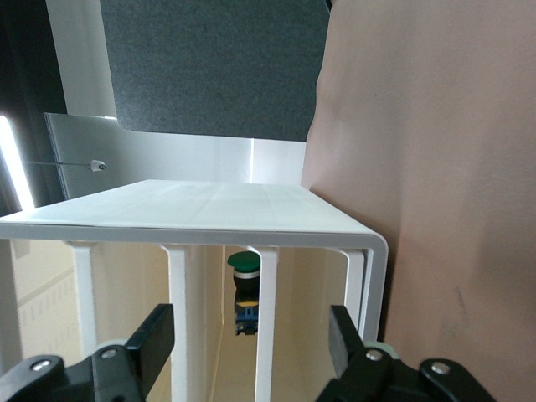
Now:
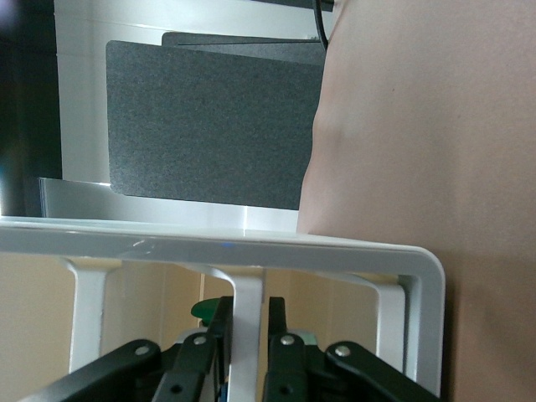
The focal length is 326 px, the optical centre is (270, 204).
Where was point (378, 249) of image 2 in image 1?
[347, 234]
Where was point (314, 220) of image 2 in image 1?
[315, 177]
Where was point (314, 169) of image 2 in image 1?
[317, 130]
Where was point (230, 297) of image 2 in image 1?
[257, 259]
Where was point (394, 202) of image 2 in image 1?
[369, 186]
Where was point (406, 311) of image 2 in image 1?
[365, 267]
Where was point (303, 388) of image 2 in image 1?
on the gripper
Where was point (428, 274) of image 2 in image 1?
[378, 247]
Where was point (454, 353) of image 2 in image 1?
[391, 291]
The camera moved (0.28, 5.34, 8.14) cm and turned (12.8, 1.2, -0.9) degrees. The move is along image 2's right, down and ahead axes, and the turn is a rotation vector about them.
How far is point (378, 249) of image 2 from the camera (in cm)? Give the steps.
Same point in image 1: (347, 234)
Lens distortion: small
Without the rotation = (347, 234) rotated by (-12.8, -1.2, 0.9) degrees = (342, 311)
Parallax in y = 311 - 249 = 62 px
Pixels from centre = 311 - 204 = 107 px
Depth = (focal length * move down - pixels from centre * move ahead) / parallax = (326 * 5.34 - 107 * 8.14) / 62 = (1740.84 - 870.98) / 62 = 869.86 / 62 = 14.0 cm
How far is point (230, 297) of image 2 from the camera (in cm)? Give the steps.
Same point in image 1: (257, 259)
Lens distortion: small
Without the rotation = (257, 259) rotated by (-12.8, -1.2, 0.9) degrees = (248, 338)
Parallax in y = 338 - 297 = 41 px
Pixels from centre = 338 - 204 = 134 px
Depth = (focal length * move down - pixels from centre * move ahead) / parallax = (326 * 5.34 - 134 * 8.14) / 41 = (1740.84 - 1090.76) / 41 = 650.08 / 41 = 15.9 cm
